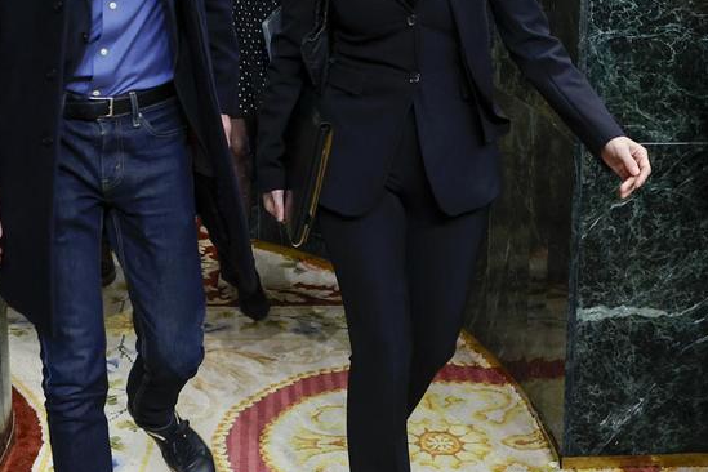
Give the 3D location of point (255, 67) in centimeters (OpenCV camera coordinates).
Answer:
(-32, -54, 455)

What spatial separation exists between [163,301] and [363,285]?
448 millimetres

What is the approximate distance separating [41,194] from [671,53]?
1.63 meters

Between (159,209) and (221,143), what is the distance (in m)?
0.18

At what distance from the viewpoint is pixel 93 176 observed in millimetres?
2767

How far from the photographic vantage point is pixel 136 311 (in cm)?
310

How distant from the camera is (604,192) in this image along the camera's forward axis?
140 inches

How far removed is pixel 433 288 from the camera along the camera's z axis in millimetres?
2913

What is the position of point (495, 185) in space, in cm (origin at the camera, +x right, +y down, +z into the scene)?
(29, -10, 290)

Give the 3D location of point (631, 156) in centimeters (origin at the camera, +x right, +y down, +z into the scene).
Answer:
(55, -16, 278)

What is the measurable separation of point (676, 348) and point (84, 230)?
1657 millimetres

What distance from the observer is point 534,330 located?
4093 mm

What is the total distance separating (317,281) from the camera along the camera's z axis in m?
5.31

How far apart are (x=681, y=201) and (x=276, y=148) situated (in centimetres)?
119

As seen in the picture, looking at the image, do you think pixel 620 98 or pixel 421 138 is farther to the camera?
pixel 620 98

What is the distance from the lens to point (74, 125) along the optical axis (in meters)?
2.73

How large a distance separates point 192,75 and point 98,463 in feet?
2.66

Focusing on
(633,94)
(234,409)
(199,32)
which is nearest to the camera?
(199,32)

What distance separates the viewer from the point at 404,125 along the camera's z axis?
280 centimetres

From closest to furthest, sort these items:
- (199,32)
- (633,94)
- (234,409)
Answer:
(199,32)
(633,94)
(234,409)

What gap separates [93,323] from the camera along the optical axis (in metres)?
2.84

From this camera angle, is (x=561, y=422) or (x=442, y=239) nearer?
(x=442, y=239)

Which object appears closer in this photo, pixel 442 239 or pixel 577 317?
pixel 442 239
